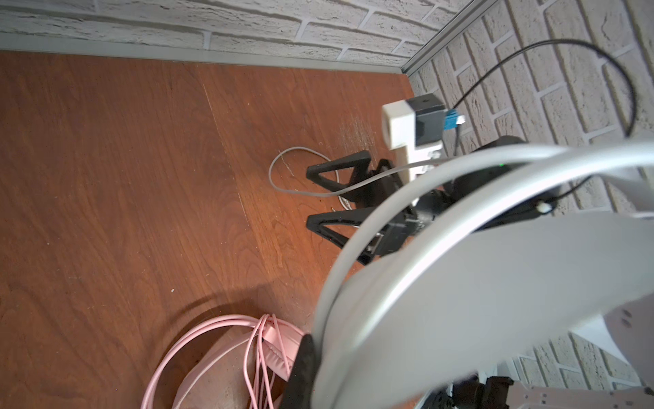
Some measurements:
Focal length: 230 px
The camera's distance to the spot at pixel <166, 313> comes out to 0.300 meters.
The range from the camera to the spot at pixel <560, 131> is 0.510 meters.
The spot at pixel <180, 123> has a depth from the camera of 0.350 meters.
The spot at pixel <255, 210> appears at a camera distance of 0.385 meters.
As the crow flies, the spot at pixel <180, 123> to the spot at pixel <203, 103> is 0.052 meters.
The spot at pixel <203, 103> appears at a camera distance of 0.374 meters.
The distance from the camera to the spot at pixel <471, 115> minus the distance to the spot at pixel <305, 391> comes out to 0.575 meters.
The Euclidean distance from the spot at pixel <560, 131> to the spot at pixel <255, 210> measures 0.675 meters.
